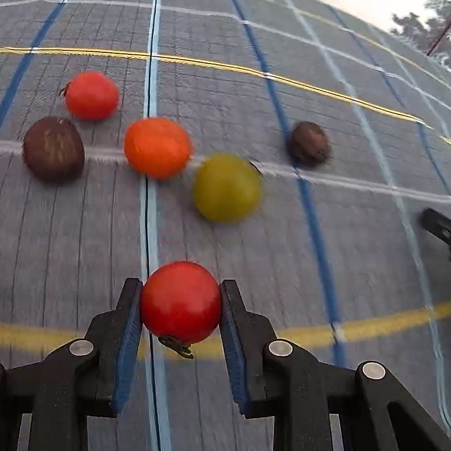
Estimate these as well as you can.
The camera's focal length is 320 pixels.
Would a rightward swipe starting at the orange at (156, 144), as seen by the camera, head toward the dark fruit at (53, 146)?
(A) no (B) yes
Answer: A
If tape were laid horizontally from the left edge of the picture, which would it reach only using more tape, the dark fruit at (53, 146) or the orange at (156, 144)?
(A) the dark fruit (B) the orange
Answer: B
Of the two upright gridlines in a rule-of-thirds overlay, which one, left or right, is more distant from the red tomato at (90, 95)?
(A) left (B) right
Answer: B
